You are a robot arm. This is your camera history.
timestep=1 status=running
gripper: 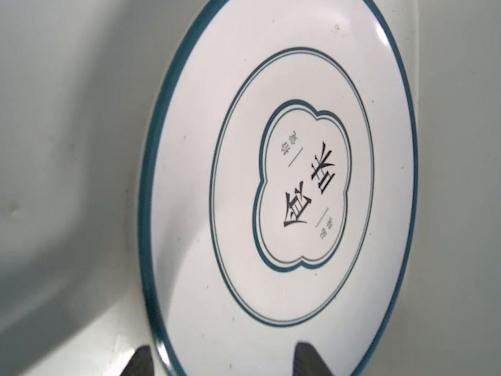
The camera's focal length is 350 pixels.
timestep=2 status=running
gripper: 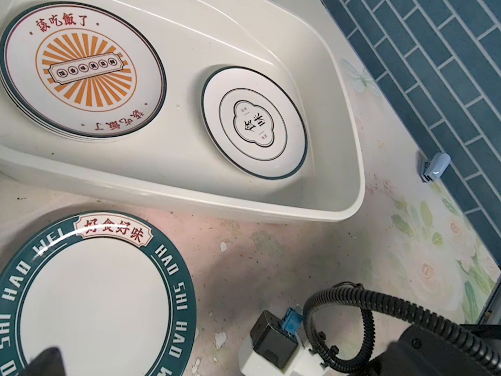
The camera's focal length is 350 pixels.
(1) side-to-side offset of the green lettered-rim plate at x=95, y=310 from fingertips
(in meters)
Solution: 0.115 meters left.
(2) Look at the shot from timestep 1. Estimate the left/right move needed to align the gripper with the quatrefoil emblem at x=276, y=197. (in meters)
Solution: 0.024 meters right.
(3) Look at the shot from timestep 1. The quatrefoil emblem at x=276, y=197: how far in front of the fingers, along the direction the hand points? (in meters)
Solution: 0.061 meters.
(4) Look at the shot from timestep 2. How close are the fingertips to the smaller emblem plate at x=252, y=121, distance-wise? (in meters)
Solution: 0.439 meters.
